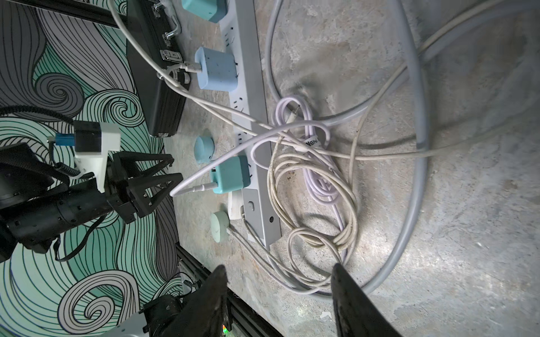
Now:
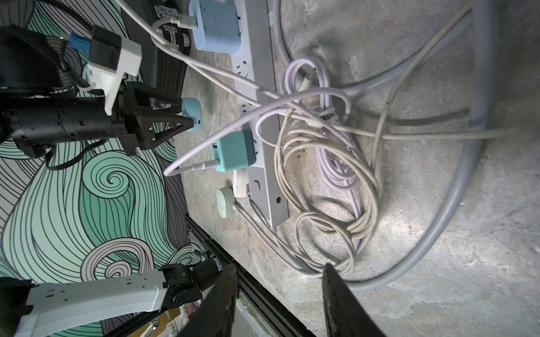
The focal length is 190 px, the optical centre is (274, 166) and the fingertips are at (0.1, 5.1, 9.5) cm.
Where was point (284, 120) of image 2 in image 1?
[275, 146]
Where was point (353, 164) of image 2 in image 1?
[335, 182]
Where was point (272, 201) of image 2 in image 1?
[265, 221]
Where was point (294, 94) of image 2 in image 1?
[284, 126]
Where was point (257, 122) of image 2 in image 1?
[251, 148]
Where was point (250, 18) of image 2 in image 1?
[245, 64]
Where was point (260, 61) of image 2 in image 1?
[254, 98]
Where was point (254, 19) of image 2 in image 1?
[249, 64]
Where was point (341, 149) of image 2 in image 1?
[324, 169]
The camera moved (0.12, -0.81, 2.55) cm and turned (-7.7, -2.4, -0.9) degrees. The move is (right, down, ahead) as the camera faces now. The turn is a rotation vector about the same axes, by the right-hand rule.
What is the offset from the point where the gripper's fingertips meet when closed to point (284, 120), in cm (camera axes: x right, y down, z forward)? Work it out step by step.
In image 1: (275, 146)
Lens distortion: small
Corrected for the turn = (275, 146) rotated by (7.7, 2.4, 0.9) degrees = (284, 120)
Parallax in x = 284 − 284 = 0 px, too small to triangulate
Estimated depth ≈ 16.6 cm
Right of the camera ≈ 0.9 cm
Down from the camera ≈ -3.8 cm
From the fingertips = (right, down, depth) − fingertips = (0.9, -3.8, 16.6) − (0.1, 5.1, 9.5) = (0.8, -8.9, 7.1) cm
Between the fingers? no
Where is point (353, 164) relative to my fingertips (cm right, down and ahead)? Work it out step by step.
In image 1: (335, 182)
Lens distortion: small
Corrected for the turn = (335, 182) rotated by (7.7, 2.4, 0.9) degrees = (344, 157)
Parallax in x = 344 − 353 = -9 px, too small to triangulate
Estimated depth ≈ 14.5 cm
Right of the camera = (x − centre x) × depth / focal length = (353 − 274) × 14.5 / 190 = 6.0 cm
Down from the camera = (y − centre y) × depth / focal length = (164 − 166) × 14.5 / 190 = -0.2 cm
From the fingertips = (right, down, depth) − fingertips = (6.0, -0.2, 14.5) − (0.1, 5.1, 9.5) = (5.9, -5.3, 5.0) cm
Between the fingers? no
